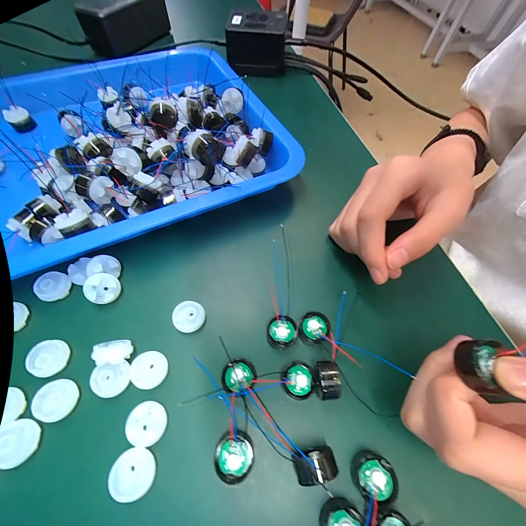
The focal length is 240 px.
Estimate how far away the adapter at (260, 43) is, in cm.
33.2
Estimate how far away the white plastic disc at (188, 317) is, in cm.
16.5
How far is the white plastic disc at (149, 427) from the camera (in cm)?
13.5
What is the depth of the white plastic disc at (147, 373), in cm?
14.8
